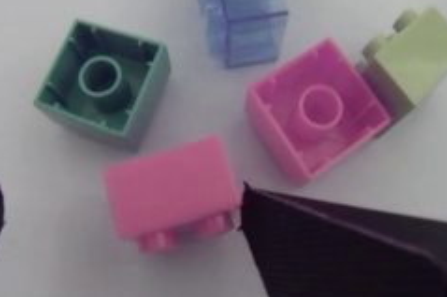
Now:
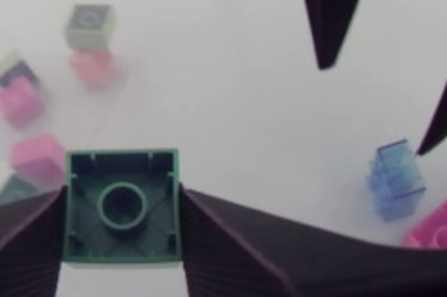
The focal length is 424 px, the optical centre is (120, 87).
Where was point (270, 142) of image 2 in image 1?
out of view
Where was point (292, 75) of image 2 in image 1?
out of view
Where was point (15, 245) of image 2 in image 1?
on the gripper
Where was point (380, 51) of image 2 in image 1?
out of view
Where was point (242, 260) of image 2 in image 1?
on the gripper
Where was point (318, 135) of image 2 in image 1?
out of view
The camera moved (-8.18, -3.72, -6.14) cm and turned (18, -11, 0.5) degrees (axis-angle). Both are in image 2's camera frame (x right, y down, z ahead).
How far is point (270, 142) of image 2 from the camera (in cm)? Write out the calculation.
In image 1: out of view, so can't triangulate
Depth by eye ~ 25.1 cm
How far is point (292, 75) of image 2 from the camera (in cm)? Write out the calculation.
In image 1: out of view, so can't triangulate
Depth by eye ~ 27.7 cm
